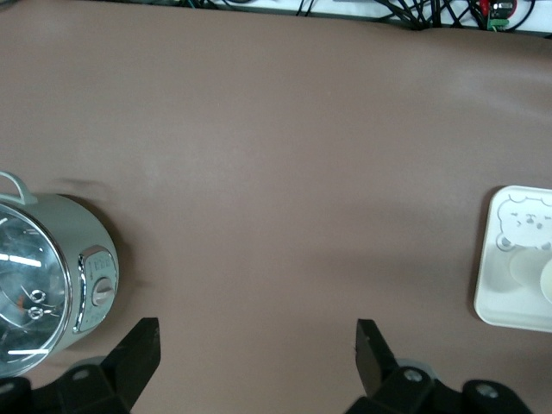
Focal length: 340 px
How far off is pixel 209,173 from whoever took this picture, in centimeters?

54 centimeters from the camera.

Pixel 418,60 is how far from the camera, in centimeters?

Its depth is about 52 centimeters.

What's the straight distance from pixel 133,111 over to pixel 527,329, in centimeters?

Best guess: 73 centimeters.

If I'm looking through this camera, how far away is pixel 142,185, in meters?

I'd estimate 0.55 meters.

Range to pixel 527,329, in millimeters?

Estimated at 535 millimeters.

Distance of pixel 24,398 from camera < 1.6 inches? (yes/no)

No.

